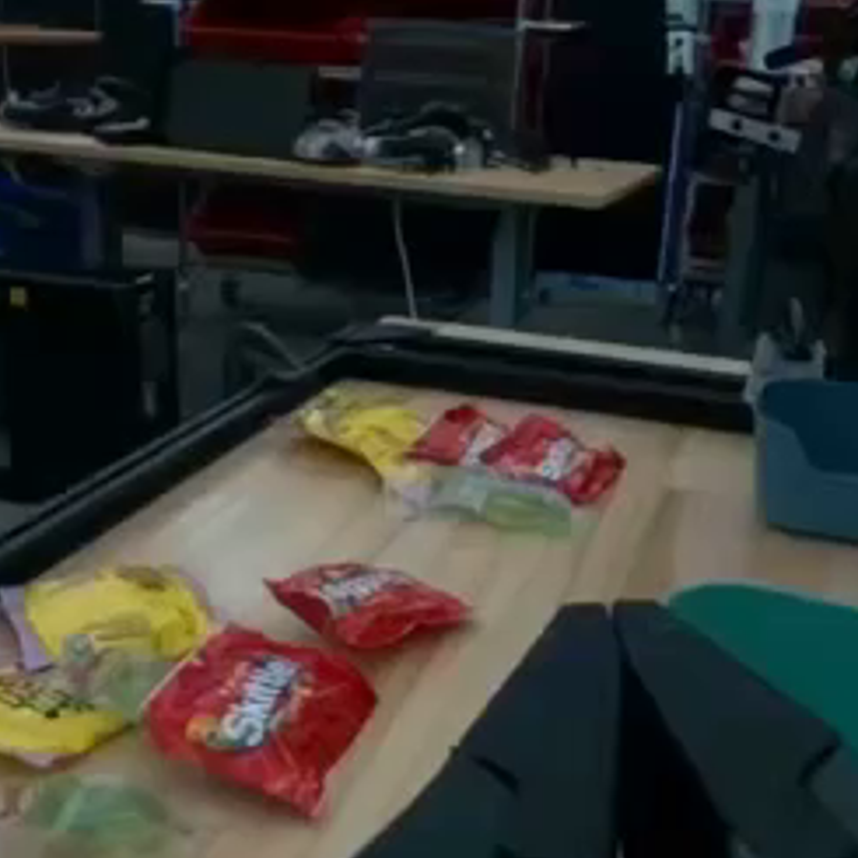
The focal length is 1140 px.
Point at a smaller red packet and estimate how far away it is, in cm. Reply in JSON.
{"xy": [365, 607], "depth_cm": 45.5}
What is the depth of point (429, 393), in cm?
78.2
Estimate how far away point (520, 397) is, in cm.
78.1
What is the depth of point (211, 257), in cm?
369.2
